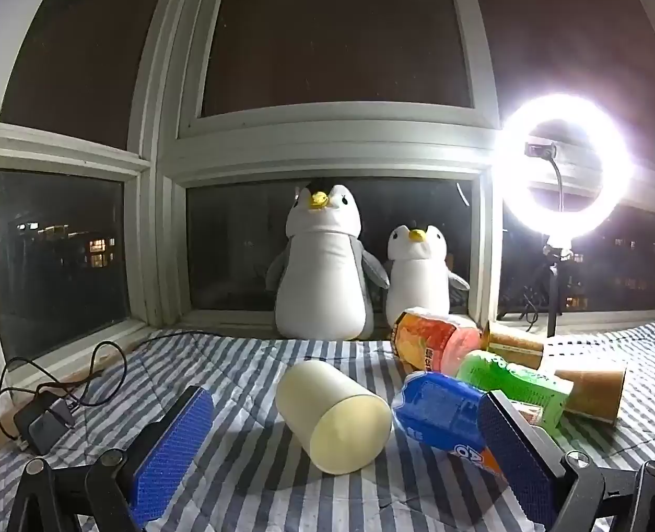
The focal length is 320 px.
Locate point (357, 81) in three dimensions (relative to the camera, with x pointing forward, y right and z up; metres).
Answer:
(0.591, 0.057, 0.388)

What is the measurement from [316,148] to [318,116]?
0.228 ft

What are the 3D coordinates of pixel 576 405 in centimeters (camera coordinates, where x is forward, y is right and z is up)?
(23.1, 25.2, -13.6)

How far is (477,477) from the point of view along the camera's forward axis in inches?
7.65

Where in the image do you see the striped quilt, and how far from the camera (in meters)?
[344,529], 0.158 meters

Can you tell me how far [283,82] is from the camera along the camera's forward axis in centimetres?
61.0

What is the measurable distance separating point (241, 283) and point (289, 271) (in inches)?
7.82

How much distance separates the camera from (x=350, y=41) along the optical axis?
58.2 centimetres

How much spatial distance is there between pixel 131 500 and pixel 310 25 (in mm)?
812

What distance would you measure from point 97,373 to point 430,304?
1.822ft

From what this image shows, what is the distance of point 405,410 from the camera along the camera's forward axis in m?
0.248

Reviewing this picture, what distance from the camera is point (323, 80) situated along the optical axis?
0.599 meters

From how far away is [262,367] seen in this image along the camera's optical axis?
16.76 inches

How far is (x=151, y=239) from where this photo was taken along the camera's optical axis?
637 mm

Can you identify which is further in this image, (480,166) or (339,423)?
(480,166)

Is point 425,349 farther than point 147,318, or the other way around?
point 147,318

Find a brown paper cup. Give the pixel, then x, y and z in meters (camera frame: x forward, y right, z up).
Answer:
(592, 393), at (0.217, 0.260, -0.120)

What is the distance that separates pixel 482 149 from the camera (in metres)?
0.543

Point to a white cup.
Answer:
(333,416)

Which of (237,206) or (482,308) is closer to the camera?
(482,308)
